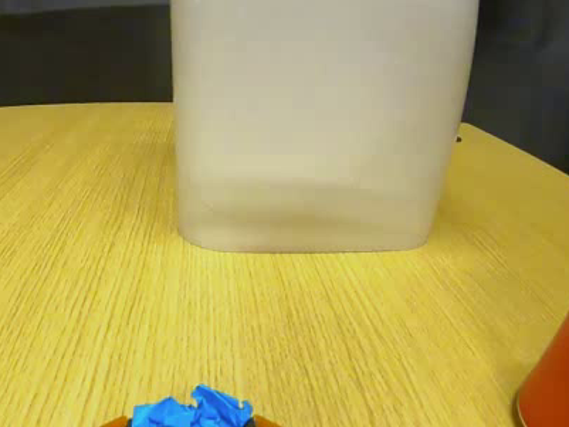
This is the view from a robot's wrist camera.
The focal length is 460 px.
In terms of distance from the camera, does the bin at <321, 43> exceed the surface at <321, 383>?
yep
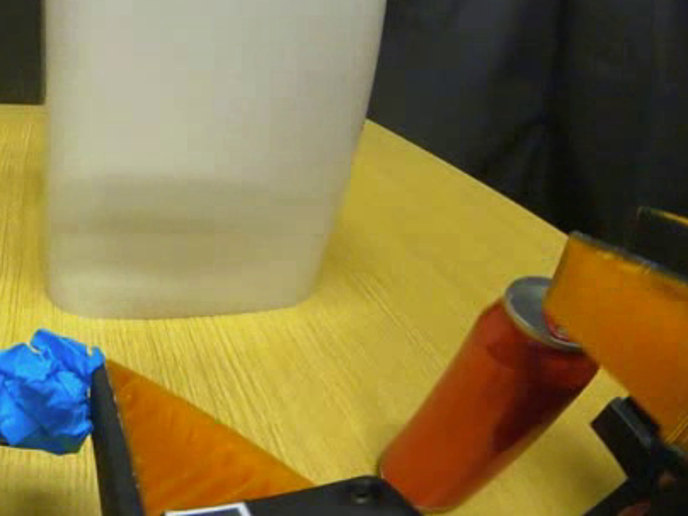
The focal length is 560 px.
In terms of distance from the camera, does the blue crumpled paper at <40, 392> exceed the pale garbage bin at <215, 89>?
nope
